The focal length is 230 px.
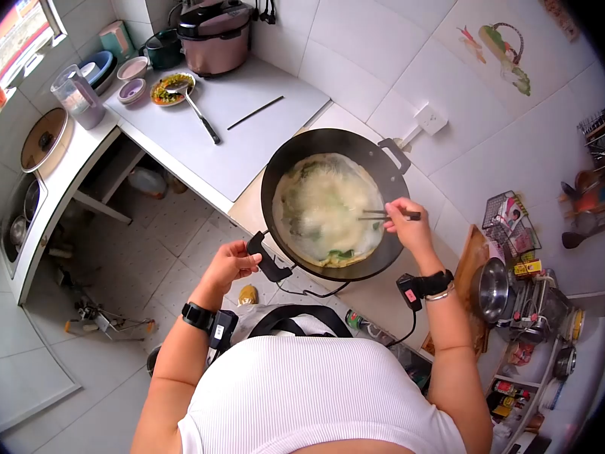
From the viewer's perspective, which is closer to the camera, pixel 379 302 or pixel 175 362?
pixel 175 362

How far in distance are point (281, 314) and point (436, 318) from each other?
0.29 meters

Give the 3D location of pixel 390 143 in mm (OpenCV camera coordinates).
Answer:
(229, -215, 542)

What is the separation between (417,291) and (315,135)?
1.670 ft

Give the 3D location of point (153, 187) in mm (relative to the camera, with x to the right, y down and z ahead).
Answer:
(-838, -230, 1107)

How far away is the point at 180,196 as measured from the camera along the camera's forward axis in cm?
127.2

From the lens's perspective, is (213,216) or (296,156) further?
(213,216)

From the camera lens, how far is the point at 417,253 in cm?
36.5

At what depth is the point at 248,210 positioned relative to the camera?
0.64 m

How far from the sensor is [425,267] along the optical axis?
1.170ft

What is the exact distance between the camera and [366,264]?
0.55 m

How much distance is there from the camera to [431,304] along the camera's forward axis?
35.5 cm

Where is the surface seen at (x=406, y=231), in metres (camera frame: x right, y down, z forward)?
(0.182, 0.008, 0.378)

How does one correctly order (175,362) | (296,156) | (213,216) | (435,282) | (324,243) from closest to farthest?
(175,362)
(435,282)
(324,243)
(296,156)
(213,216)

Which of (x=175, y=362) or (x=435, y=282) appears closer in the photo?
(x=175, y=362)

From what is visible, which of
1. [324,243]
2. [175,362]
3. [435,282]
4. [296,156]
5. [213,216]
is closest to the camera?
[175,362]

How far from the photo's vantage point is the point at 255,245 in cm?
43.0

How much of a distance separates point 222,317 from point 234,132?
0.58 m

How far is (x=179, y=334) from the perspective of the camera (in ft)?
1.00

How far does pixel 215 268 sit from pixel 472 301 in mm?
877

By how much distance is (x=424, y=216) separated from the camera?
0.37 m

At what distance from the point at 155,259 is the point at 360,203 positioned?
118.8 cm

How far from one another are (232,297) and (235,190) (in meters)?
0.78
